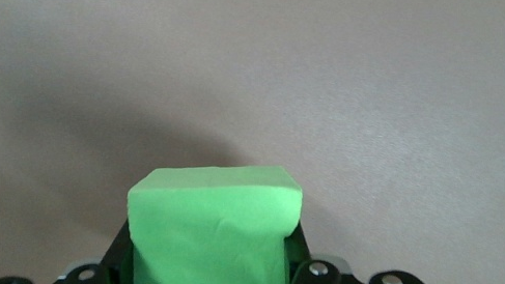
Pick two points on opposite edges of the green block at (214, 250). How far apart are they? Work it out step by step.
Physical span ≈ 4.9 cm
Edges: (136, 250), (283, 250)
Span in pixels = 283 − 136 = 147 px
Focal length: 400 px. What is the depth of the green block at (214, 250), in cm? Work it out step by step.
Depth = focal length × physical span / span in pixels = 400 × 4.9 / 147 = 13.3 cm
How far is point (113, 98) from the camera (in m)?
0.236
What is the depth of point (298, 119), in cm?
23.8
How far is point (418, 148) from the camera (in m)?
0.238
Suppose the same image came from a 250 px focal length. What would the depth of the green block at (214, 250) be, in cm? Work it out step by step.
Depth = focal length × physical span / span in pixels = 250 × 4.9 / 147 = 8.3 cm
